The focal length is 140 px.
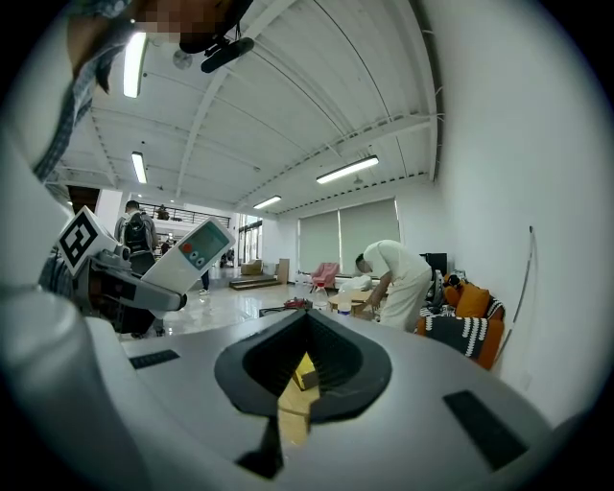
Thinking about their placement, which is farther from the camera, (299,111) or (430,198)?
(430,198)

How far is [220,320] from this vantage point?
81.26 inches

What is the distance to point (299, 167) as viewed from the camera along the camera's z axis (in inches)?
108.45

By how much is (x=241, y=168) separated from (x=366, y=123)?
251.9 centimetres

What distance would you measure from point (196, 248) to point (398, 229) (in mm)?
4041

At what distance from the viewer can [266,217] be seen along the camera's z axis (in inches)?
207.40

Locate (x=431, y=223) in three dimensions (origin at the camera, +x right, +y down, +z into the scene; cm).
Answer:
(285.0, -38.6, 277.1)

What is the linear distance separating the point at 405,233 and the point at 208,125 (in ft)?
14.56

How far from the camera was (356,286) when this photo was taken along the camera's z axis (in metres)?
3.31

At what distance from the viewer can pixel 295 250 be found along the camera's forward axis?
5235 millimetres

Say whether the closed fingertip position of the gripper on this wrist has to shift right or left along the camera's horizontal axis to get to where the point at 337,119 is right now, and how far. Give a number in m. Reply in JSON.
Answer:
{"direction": "right", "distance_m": 0.421}

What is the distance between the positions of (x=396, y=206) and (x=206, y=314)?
485.6 cm

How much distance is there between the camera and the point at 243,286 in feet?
14.21

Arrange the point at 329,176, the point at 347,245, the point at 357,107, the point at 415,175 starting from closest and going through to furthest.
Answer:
1. the point at 357,107
2. the point at 329,176
3. the point at 415,175
4. the point at 347,245

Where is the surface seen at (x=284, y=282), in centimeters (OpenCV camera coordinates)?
(-87.9, 157.3, 531.2)

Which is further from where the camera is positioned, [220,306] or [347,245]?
[347,245]

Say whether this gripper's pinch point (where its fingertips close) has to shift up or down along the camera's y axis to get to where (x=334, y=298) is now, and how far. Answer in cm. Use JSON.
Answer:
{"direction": "down", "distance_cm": 78.7}

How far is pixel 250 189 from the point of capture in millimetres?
3796

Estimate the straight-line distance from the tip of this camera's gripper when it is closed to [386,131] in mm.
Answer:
2497

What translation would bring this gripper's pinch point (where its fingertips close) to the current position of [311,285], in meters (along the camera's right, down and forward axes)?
(0.116, 1.371, 4.407)

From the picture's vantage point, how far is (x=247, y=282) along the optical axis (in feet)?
15.06

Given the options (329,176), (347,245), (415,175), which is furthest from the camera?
(347,245)

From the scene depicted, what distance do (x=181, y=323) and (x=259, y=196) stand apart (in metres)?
3.39

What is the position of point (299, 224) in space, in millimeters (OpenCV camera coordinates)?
(-306, -597, 5472)

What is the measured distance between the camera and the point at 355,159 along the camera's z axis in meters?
2.62

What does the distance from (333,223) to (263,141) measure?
3177mm

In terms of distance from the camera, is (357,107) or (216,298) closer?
(357,107)
